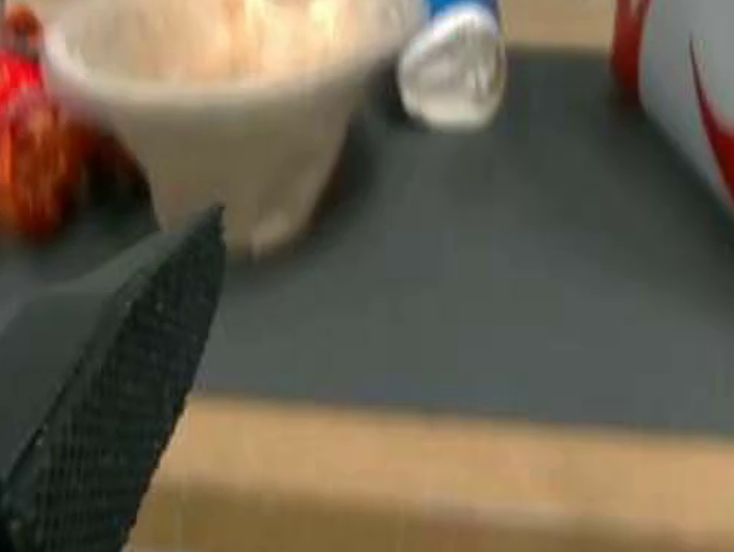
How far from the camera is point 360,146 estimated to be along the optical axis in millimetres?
402

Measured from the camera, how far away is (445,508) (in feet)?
0.637

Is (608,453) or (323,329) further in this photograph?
(323,329)

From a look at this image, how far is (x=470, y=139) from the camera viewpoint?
402 millimetres

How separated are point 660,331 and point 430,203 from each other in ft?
0.415

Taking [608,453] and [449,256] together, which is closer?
[608,453]

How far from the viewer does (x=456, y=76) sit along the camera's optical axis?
0.414 meters

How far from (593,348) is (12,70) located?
13.46 inches

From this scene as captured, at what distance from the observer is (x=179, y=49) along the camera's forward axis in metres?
0.382

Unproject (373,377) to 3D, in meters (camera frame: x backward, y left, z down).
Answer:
(-0.239, -0.003, 0.024)

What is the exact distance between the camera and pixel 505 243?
0.304 meters

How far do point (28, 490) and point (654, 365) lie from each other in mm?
199

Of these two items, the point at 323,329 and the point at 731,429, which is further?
the point at 323,329

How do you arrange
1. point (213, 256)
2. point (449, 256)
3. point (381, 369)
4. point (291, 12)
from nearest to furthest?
point (213, 256) < point (381, 369) < point (449, 256) < point (291, 12)

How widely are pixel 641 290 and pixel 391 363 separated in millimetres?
101

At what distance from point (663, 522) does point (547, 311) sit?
0.089 m

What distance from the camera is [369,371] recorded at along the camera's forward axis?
0.242 metres

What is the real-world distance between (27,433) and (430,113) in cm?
35.6

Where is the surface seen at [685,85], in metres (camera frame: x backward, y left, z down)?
(-0.339, -0.160, -0.071)

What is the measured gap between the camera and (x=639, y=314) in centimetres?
25.5

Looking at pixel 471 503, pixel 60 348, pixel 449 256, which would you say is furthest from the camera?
pixel 449 256

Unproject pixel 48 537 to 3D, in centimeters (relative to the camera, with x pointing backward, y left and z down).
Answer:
(-8.5, 3.4, 2.1)

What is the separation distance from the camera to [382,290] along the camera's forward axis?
280mm
